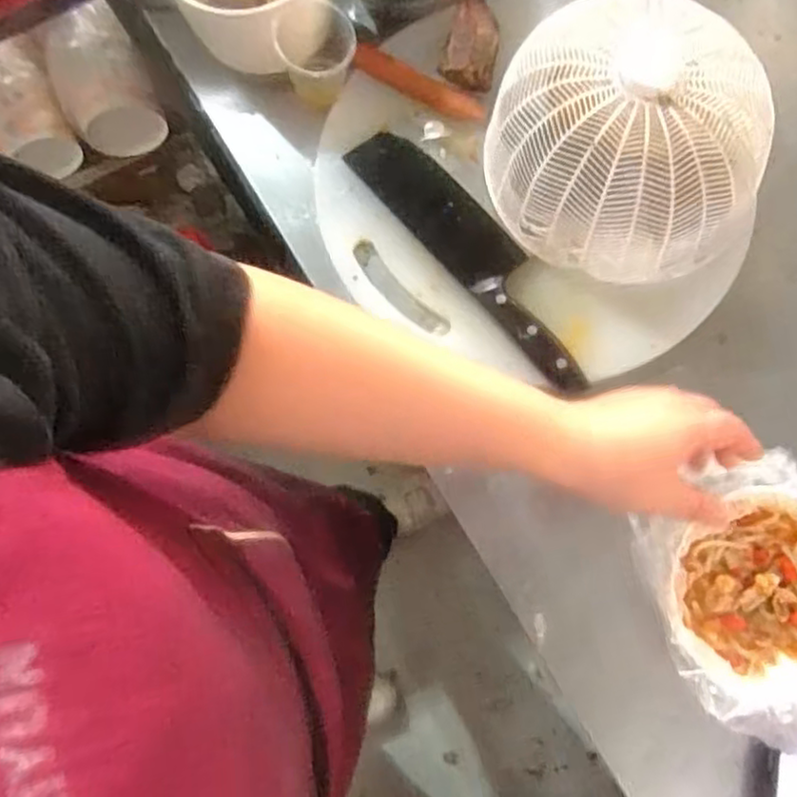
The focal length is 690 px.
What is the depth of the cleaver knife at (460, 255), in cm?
58.5
